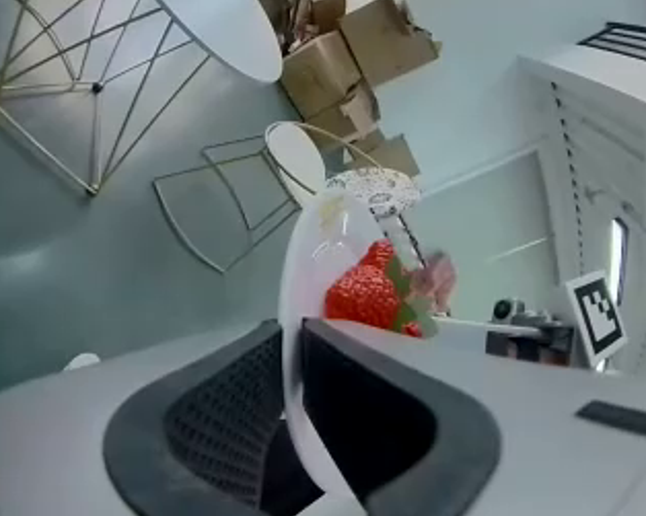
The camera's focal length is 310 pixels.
1. Is the spot at <208, 284> at a shallower depth than the strawberries near <369, 290>? Reply YES or NO. (Use "can't see it" if it's out of view.)
NO
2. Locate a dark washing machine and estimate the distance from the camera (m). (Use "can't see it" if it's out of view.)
can't see it
3. Figure out the depth difference between the spot at <548, 15> and the closer spot at <149, 89>
Report lengths in m. Number only.
1.394
